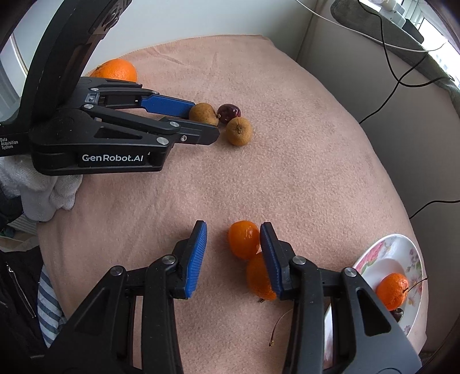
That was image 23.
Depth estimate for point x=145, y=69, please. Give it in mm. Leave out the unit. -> 208
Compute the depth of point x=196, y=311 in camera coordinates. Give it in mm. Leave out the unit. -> 103
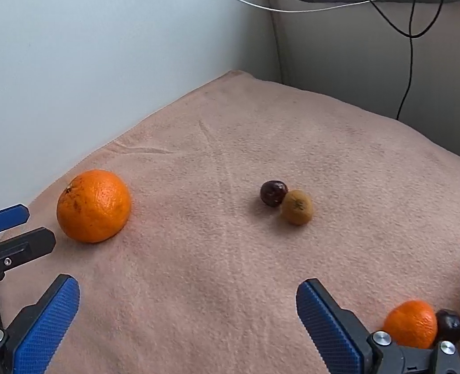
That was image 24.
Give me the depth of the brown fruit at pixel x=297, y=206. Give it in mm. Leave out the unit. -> 204
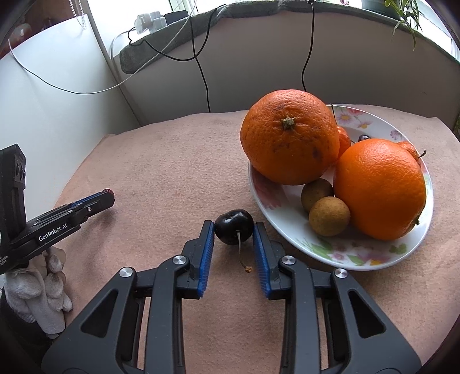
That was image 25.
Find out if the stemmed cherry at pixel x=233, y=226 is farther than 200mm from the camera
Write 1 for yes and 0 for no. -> 0
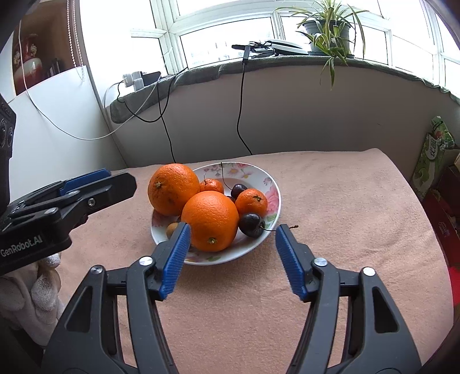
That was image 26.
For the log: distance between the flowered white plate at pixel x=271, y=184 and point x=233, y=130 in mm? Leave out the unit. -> 276
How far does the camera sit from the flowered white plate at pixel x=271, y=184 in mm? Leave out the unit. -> 233
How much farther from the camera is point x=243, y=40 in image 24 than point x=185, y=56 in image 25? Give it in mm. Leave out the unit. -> 116
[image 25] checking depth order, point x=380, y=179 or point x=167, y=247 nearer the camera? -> point x=380, y=179
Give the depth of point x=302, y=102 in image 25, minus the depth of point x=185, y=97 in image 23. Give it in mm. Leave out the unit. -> -88
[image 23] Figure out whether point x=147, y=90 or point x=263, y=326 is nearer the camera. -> point x=263, y=326
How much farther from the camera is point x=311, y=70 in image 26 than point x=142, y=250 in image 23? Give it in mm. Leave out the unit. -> 220
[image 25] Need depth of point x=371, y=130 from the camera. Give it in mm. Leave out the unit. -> 145
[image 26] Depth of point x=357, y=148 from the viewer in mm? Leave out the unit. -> 433
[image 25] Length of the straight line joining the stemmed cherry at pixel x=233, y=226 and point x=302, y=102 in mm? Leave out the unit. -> 92
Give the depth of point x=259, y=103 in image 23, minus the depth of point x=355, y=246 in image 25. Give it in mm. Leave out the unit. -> 107
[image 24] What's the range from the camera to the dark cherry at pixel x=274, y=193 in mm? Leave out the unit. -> 223
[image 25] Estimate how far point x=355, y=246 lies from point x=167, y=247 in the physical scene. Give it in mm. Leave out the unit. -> 150
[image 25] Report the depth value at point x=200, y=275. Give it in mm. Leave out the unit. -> 72
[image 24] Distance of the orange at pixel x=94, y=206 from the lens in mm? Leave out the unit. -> 206
